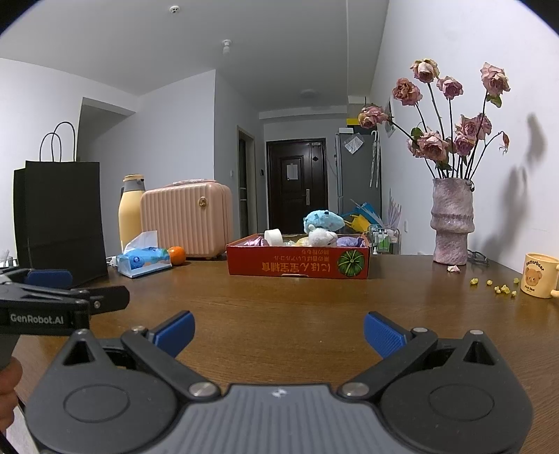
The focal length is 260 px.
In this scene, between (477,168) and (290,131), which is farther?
(290,131)

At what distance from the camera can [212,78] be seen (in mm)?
2686

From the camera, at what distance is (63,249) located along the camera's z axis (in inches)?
18.59

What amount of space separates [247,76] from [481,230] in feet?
11.34

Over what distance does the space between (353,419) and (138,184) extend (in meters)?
1.00

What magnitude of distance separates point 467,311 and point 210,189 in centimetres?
70.5

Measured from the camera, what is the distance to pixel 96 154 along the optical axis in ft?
10.70

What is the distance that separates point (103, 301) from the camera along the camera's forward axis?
146 millimetres

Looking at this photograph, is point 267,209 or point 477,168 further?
point 267,209

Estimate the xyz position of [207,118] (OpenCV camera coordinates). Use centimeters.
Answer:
(-90.3, -164.8, 281.2)

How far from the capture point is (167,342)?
9.7cm

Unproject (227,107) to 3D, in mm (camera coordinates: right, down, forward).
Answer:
(-729, -1996, 3152)

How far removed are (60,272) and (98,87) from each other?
3.66 metres

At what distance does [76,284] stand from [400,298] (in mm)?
745

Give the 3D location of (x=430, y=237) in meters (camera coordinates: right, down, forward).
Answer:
(0.873, -0.084, 1.329)

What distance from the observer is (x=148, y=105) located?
2.93 meters

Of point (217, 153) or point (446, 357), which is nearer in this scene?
point (446, 357)

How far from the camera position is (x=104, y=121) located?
3127 mm

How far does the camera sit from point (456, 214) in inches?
22.43

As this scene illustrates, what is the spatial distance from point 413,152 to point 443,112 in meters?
0.59

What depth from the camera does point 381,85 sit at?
2.27 m

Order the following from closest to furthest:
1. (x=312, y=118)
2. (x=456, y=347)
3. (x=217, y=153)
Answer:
(x=456, y=347) < (x=217, y=153) < (x=312, y=118)

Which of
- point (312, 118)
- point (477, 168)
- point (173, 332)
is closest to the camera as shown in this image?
point (173, 332)
